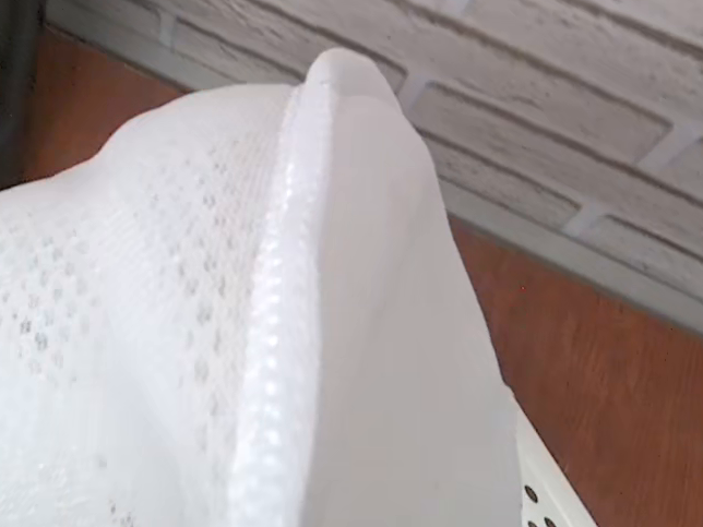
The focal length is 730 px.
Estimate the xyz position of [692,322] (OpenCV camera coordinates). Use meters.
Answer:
(0.223, 0.033, 0.539)

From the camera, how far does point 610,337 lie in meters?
0.506

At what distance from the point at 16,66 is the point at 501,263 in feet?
1.047

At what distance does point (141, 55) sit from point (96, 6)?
46 millimetres

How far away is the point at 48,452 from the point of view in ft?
0.350

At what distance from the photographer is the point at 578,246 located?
542mm

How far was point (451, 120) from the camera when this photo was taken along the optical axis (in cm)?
48.1

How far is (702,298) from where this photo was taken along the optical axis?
0.548 metres

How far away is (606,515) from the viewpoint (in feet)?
1.524

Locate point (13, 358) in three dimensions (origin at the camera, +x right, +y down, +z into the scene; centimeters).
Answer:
(-5.5, 1.4, 11.5)

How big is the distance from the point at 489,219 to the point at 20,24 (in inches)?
13.49

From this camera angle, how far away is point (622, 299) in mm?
517

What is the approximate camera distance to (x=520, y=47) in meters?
0.417

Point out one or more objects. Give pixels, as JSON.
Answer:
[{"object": "mesh", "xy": [254, 399]}]
